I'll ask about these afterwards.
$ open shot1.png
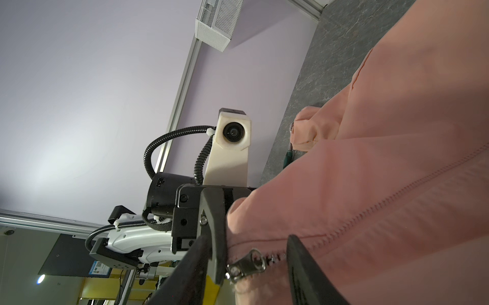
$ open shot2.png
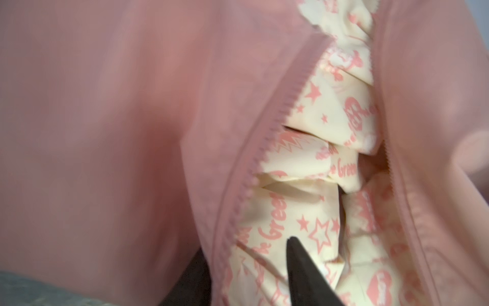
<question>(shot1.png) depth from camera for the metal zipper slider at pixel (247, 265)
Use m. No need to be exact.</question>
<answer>Looks like 0.09 meters.</answer>
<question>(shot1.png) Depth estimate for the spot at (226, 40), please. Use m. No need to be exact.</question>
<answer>I'd estimate 0.51 meters.</answer>
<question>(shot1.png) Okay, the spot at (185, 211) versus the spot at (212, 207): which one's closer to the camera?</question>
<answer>The spot at (212, 207) is closest.</answer>
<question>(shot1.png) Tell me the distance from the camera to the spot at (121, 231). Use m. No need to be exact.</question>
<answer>Roughly 0.37 meters from the viewpoint.</answer>
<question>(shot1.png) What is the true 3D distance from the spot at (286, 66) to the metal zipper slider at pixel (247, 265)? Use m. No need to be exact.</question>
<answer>Estimated: 0.72 meters.</answer>
